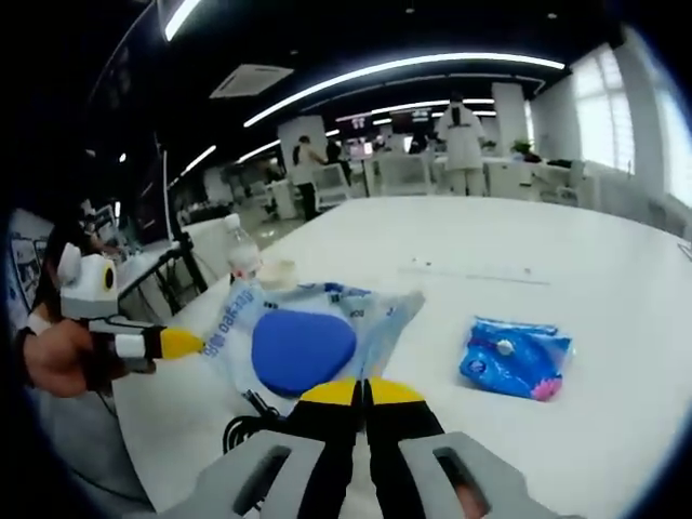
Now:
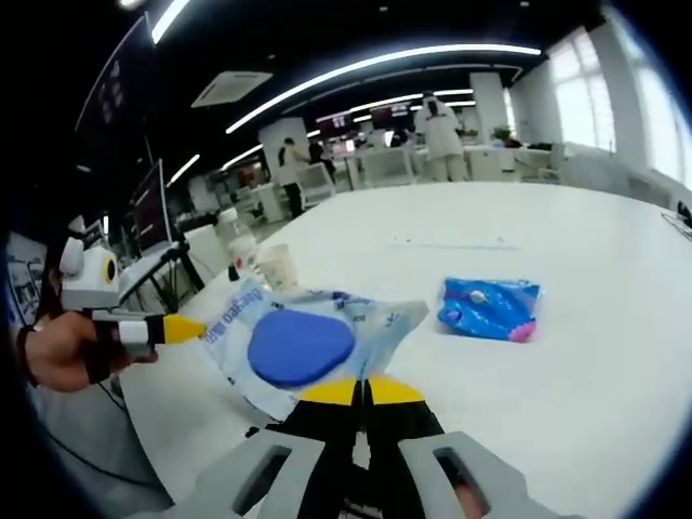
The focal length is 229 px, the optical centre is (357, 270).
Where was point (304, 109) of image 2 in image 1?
[324, 108]
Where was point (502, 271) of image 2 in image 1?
[529, 312]
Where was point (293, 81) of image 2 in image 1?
[314, 79]
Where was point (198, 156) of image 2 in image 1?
[214, 147]
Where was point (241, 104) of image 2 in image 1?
[260, 98]
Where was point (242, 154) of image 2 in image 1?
[259, 148]
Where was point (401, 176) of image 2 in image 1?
[418, 184]
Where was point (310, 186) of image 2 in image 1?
[325, 187]
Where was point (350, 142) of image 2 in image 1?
[368, 144]
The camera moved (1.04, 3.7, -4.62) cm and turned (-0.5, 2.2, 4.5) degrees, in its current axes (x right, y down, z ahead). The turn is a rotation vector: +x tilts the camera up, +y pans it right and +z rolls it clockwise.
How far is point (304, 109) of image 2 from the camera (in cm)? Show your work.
Match in image 1: (324, 108)
Lens distortion: too large to triangulate
Depth ≈ 435.7 cm
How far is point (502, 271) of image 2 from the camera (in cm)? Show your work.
Match in image 1: (529, 312)
Lens distortion: too large to triangulate
Depth ≈ 31.7 cm
